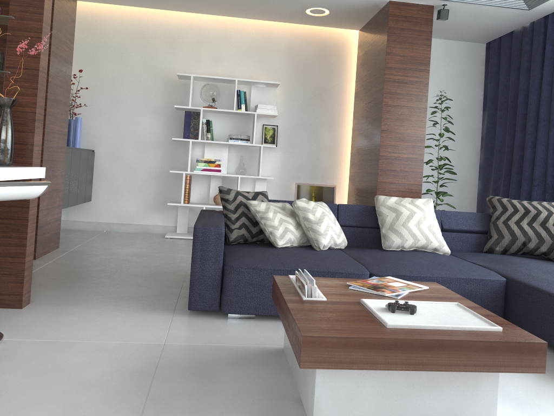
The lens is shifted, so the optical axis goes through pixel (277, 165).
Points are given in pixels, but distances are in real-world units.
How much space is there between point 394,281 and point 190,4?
4018mm

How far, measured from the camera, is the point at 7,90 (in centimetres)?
254

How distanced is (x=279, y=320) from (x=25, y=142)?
168 centimetres

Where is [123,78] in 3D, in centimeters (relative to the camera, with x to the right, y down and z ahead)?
(-176, -100, 549)

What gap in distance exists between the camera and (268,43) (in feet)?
18.6

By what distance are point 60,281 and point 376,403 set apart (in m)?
2.37

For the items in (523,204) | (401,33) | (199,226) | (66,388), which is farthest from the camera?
(401,33)

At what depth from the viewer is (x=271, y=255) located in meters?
2.82

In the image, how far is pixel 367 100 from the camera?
5143mm

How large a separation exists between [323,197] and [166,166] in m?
1.88

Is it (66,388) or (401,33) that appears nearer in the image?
(66,388)

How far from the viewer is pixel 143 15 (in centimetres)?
551

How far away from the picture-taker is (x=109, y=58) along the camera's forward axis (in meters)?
5.47

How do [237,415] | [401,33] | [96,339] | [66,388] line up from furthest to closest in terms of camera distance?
[401,33] → [96,339] → [66,388] → [237,415]

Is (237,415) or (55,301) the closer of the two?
(237,415)

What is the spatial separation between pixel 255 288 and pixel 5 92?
1.63m

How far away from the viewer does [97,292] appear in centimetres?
297

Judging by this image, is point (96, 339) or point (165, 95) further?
point (165, 95)

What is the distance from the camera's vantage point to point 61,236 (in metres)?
4.87

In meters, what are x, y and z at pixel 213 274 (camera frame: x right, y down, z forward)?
(-0.35, 0.60, 2.63)

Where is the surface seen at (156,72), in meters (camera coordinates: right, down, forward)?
(-1.39, -1.08, 5.53)

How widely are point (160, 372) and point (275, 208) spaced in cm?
155

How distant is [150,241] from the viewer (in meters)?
4.98
